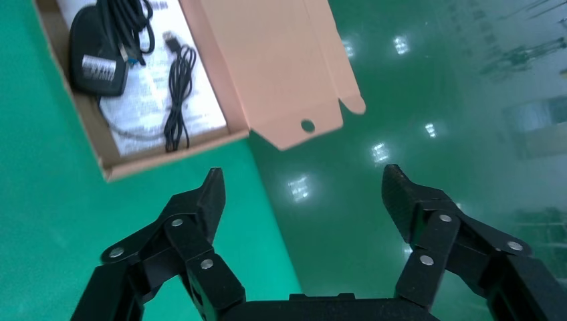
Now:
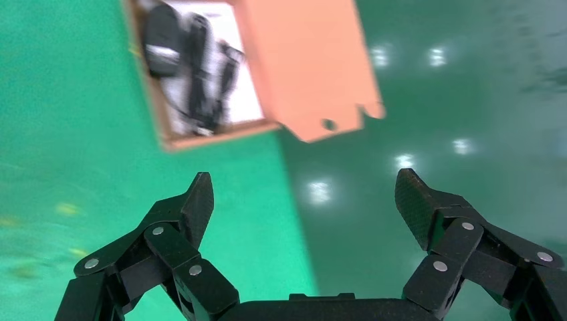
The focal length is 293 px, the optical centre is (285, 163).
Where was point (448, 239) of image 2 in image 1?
on the gripper
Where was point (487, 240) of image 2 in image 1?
on the gripper
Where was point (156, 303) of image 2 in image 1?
out of view
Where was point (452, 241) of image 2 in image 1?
on the gripper
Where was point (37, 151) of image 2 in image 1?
out of view
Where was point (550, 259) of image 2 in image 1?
on the gripper
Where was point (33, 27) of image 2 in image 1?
out of view
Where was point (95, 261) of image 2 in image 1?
on the gripper
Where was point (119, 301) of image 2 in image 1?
on the gripper
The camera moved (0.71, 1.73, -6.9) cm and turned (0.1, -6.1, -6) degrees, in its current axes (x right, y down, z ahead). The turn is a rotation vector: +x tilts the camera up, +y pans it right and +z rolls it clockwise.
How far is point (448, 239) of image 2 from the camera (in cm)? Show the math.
In image 1: it moves with the camera, so can't triangulate
Depth by eye ≈ 9.1 cm
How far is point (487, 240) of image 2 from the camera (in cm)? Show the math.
In image 1: it moves with the camera, so can't triangulate
Depth by eye ≈ 10.1 cm
